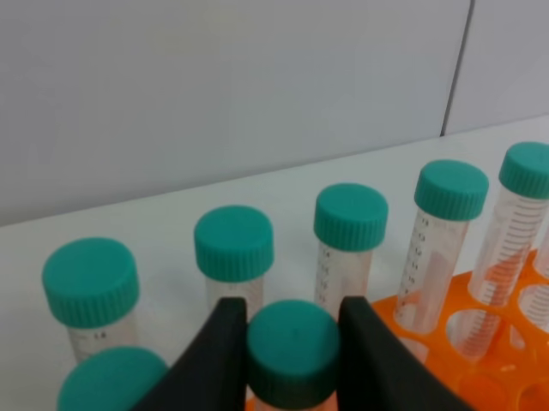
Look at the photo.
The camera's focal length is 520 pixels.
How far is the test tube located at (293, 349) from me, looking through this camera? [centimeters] The camera sees the test tube located at (293, 349) at a depth of 10.5 centimeters.
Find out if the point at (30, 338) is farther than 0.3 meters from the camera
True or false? False
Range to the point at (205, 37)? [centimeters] In this image, the depth of the point at (205, 37) is roughly 31.6 centimeters.
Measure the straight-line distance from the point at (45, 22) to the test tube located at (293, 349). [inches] A straight line from the point at (45, 22) to the test tube located at (293, 349) would be 9.7 inches long.
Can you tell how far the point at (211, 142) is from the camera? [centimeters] The z-distance from the camera to the point at (211, 142) is 35.8 centimeters.
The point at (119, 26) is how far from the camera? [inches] In camera coordinates, the point at (119, 26) has a depth of 11.5 inches.
